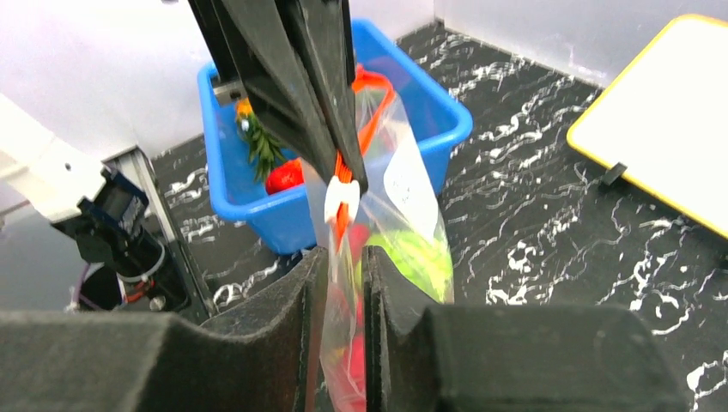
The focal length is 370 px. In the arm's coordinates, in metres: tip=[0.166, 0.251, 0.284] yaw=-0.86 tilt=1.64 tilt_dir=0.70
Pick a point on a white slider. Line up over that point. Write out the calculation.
White slider: pixel (342, 192)
Going straight down, the gripper lands at: (343, 252)
Error right in the image ≈ 0.002 m
Error up in the image ≈ 0.018 m
Image right, in the arm's axes = (cos(yaw), sin(yaw)) = (cos(-0.86), sin(-0.86)) = (0.652, -0.758)
Image up, in the arm's axes = (-sin(yaw), cos(yaw)) = (0.758, 0.652)
Move = error right * image right + error up * image up = 0.002 * (0.652, -0.758) + 0.018 * (0.758, 0.652) = (0.015, 0.010) m
Goal = tip + move = (0.166, 0.251) + (0.015, 0.010) = (0.181, 0.261) m
Length of the move = sqrt(0.015^2 + 0.010^2) = 0.018 m
Already lined up (within 0.02 m)? 0.018 < 0.02, so yes
